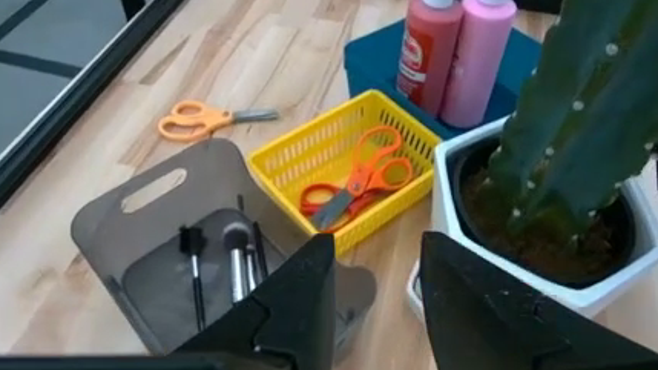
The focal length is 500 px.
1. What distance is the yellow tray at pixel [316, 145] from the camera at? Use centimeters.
47.2 cm.
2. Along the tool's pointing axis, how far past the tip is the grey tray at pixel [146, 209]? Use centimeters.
26.7 cm.
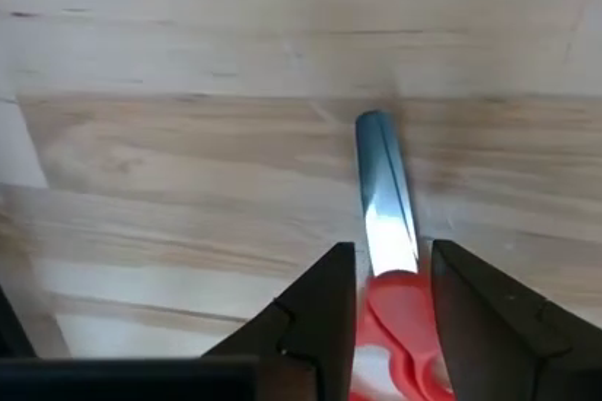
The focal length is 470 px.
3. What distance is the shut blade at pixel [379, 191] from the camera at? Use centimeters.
11.0 cm.
